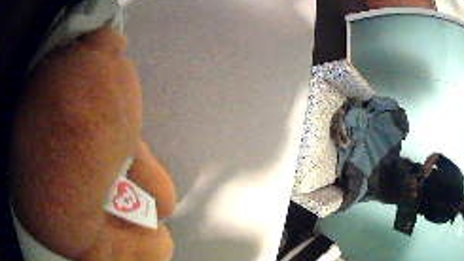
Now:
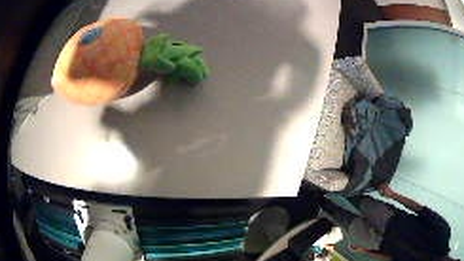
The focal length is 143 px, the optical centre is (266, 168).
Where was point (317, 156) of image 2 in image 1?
[304, 178]
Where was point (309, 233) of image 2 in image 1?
[306, 255]
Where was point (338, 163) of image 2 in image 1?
[330, 179]
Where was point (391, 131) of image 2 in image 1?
[386, 137]
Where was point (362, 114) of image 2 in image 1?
[353, 124]
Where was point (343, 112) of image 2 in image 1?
[331, 126]
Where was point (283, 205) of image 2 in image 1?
hidden
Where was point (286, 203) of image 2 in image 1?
hidden
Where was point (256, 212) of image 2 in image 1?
hidden
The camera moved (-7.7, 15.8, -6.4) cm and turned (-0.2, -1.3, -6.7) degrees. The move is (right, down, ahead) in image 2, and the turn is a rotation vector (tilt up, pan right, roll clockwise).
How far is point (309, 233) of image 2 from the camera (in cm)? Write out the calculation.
In image 1: (306, 255)
Lens distortion: too large to triangulate
Depth by eye ≈ 88.4 cm
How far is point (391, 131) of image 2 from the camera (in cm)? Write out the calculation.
In image 1: (386, 137)
Lens distortion: too large to triangulate
Depth by eye ≈ 83.3 cm
